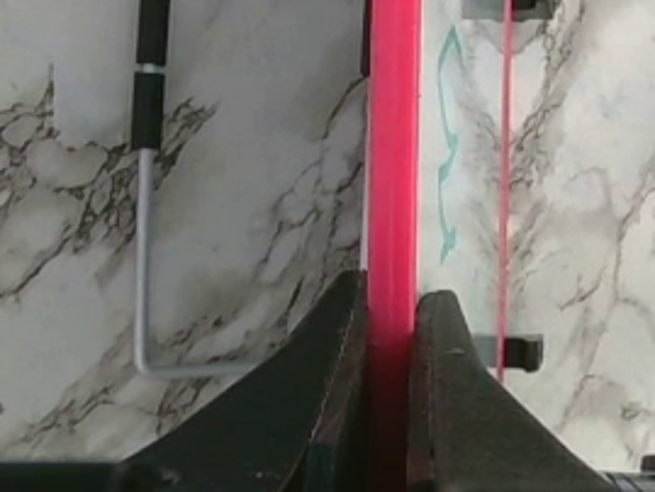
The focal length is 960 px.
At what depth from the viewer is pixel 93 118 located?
1.072 ft

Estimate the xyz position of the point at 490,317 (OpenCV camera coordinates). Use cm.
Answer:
(7.2, 3.1, 41.7)

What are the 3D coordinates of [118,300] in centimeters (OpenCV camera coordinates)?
(-7.1, 1.8, 33.6)

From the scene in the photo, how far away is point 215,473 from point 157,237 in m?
0.27

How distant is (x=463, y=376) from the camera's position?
103 millimetres

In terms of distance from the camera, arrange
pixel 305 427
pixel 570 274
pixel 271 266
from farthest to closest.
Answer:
pixel 570 274, pixel 271 266, pixel 305 427

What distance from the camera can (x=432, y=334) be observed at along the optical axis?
0.12 meters

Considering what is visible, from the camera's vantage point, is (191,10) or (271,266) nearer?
(191,10)

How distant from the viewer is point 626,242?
0.46 m

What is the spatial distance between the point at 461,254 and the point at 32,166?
0.580 feet

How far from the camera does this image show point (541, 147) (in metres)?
0.43

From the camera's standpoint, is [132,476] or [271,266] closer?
[132,476]

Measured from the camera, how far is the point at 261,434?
0.09m

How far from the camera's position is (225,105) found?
1.148ft

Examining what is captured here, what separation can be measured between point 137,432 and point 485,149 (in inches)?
7.24

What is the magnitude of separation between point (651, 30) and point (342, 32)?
181 mm

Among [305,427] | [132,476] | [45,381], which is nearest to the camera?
[132,476]

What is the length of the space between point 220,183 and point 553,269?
0.560 feet

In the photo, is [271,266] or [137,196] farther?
[271,266]

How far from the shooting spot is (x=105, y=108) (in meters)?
0.33

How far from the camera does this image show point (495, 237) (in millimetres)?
417

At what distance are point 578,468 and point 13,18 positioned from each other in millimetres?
278

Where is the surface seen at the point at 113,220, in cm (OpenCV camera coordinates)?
(-7.2, -0.9, 33.3)
